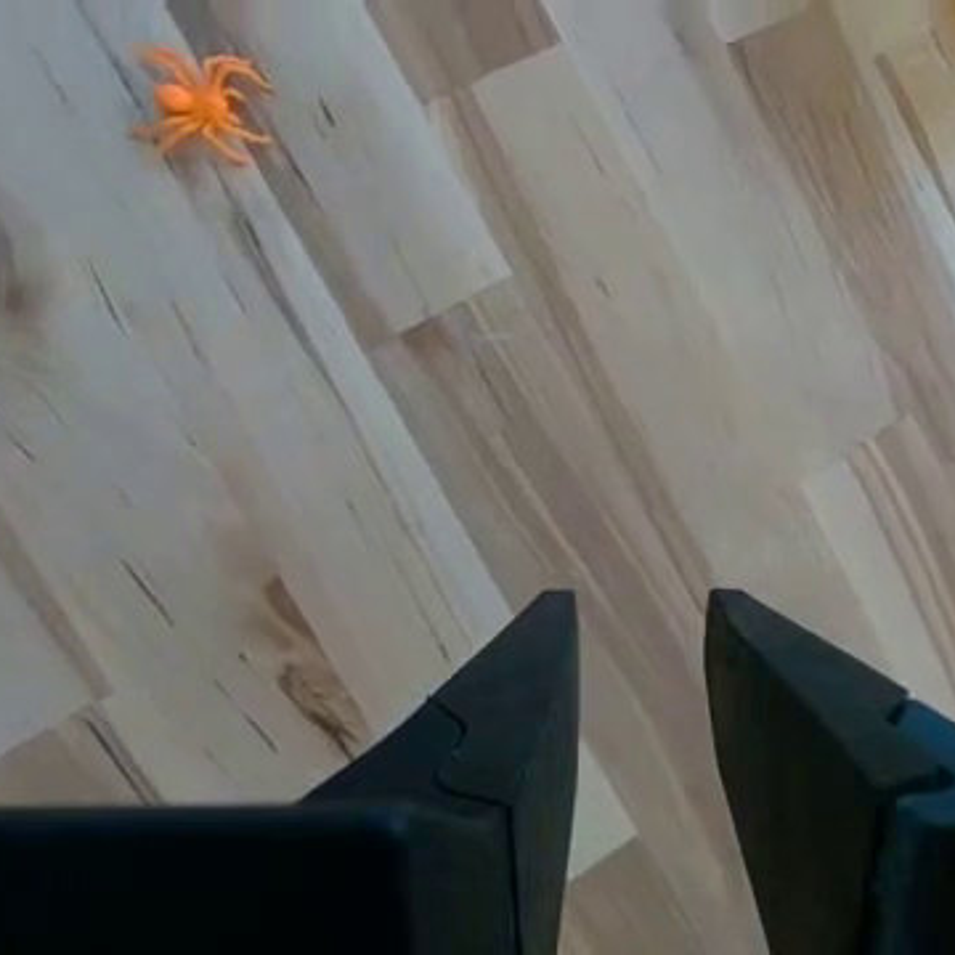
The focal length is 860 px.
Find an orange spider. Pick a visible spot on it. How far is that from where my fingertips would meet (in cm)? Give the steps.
Where the fingertips would meet: at (657, 625), depth ≈ 10.9 cm
Orange spider: at (200, 99), depth ≈ 20.4 cm
Forward = object depth − fingertip depth = 20.4 − 10.9 = 9.5 cm
Right of the fingertips ≈ -10.0 cm
Down from the fingertips ≈ -10.9 cm
Straight-line distance = √(forward² + right² + down²) = √(9.5² + (-10.0)² + (-10.9)²) = 17.6 cm
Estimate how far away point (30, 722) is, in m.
0.19
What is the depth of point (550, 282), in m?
0.23
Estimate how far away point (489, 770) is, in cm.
6.2
